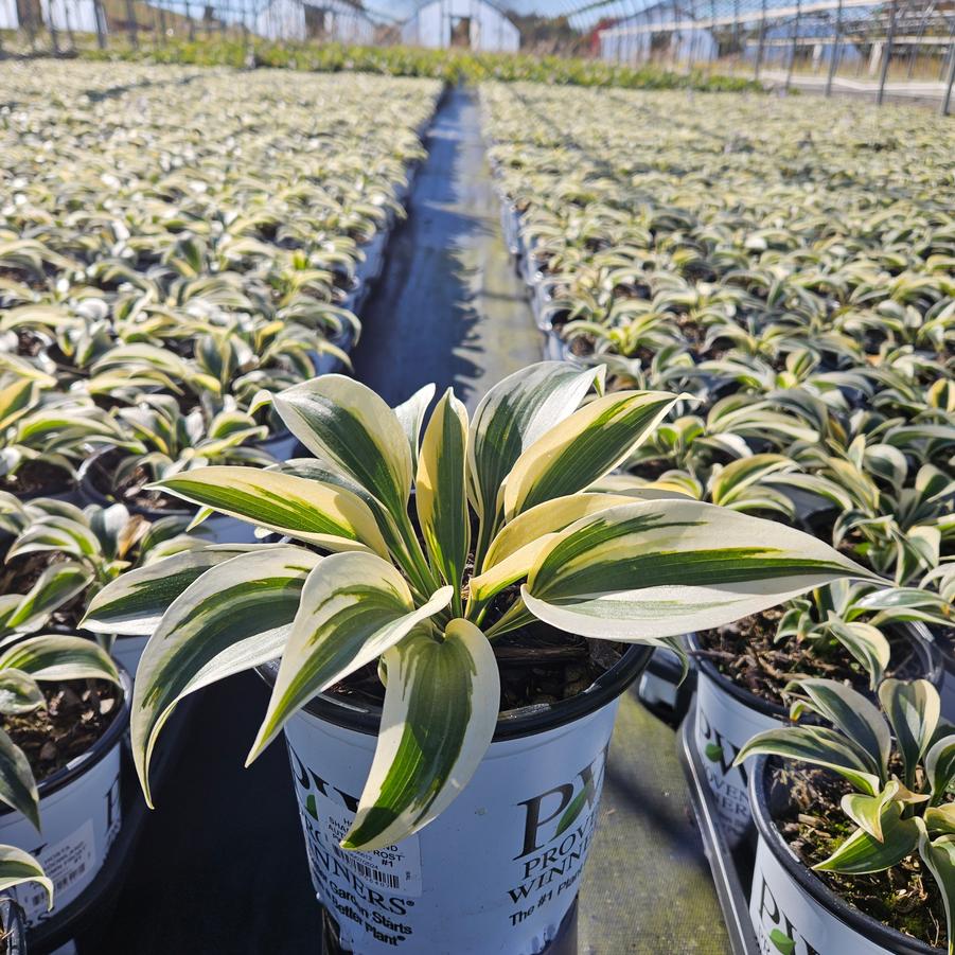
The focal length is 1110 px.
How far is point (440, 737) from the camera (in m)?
0.429
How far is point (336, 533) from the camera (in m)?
0.513
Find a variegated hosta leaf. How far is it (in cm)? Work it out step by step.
Position in the image: (671, 570)
Edge pixels: (522, 589), (865, 570)
Size in the image = √((865 - 522)² + (589 - 570)²) = 344 px
Physical size ≈ 13.7 cm
Depth = focal length · physical size / size in the image = 1110 · 13.7 / 344 = 44.2 cm
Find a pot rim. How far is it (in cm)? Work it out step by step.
Position in the image: (507, 720)
Edge pixels: (265, 682), (643, 669)
Size in the image = √((643 - 265)² + (682 - 669)²) = 378 px
Physical size ≈ 16.3 cm
Depth = focal length · physical size / size in the image = 1110 · 16.3 / 378 = 47.9 cm
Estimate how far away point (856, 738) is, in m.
0.573
